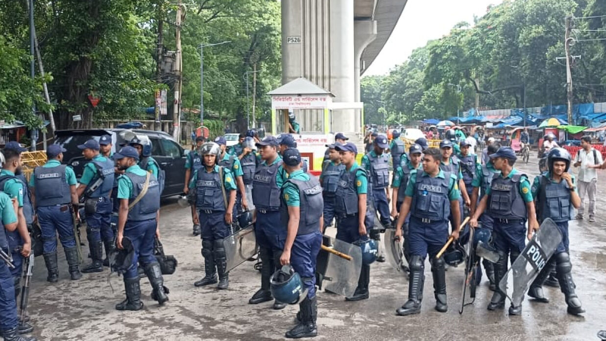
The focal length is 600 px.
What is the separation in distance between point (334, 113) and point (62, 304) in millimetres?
18206

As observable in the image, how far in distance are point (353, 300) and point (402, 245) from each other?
1.59 metres

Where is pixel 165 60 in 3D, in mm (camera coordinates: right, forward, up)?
(-6650, 28984, 5320)

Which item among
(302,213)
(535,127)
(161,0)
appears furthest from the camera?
(535,127)

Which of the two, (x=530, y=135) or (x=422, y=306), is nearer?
(x=422, y=306)

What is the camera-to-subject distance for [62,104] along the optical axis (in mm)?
17141

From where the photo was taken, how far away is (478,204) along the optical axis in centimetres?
682

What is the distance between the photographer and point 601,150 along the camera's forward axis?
91.5ft

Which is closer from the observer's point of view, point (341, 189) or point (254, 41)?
point (341, 189)

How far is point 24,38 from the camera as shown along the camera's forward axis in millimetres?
18812

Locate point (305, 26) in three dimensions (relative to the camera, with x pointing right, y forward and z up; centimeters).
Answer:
(11, 2339, 563)

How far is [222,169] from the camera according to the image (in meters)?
7.30

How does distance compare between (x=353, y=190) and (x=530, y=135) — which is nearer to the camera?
(x=353, y=190)

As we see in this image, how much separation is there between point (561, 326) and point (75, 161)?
921 centimetres

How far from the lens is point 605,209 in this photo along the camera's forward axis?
46.5 ft

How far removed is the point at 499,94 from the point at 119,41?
5186 centimetres

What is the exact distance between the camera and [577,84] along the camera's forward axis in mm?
46219

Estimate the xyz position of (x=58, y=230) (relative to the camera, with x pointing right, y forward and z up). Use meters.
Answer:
(-3.13, 7.63, -0.76)

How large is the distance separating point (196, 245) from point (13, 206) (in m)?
4.73

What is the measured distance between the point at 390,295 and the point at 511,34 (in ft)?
163

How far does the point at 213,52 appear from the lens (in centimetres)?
4584

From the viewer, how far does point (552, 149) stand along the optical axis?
22.1ft

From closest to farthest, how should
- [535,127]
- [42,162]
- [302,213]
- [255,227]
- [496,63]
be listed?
[302,213] < [255,227] < [42,162] < [535,127] < [496,63]
